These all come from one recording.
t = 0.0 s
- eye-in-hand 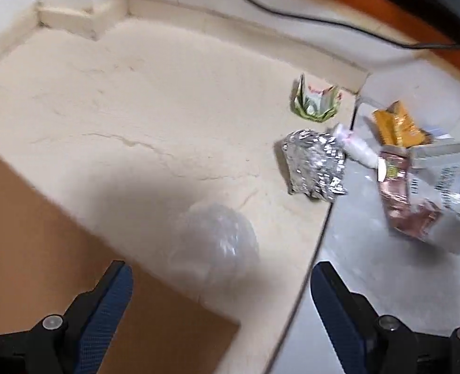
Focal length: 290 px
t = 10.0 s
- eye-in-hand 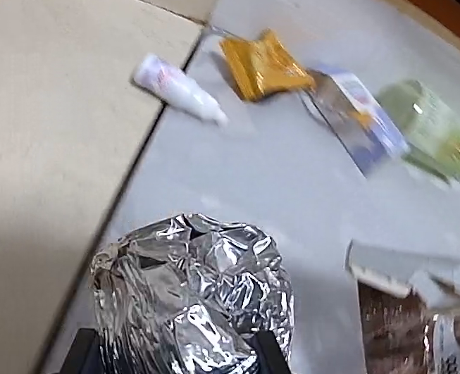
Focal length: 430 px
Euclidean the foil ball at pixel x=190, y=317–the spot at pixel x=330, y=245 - 22.3 cm
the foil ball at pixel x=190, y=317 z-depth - 10.9 cm
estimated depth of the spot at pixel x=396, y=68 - 39.2 cm
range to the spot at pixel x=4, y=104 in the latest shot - 27.6 cm
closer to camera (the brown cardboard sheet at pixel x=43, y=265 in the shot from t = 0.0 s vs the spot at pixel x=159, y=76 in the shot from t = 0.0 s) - The brown cardboard sheet at pixel x=43, y=265 in the shot from t = 0.0 s
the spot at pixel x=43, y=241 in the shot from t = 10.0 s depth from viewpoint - 23.0 cm
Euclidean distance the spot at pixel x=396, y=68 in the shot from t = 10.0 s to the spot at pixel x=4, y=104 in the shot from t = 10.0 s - 34.8 cm
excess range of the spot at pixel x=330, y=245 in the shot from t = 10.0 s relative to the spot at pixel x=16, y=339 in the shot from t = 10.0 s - 12.3 cm
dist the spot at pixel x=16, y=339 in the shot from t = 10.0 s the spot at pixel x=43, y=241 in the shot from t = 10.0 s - 6.1 cm
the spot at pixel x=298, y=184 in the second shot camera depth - 33.9 cm
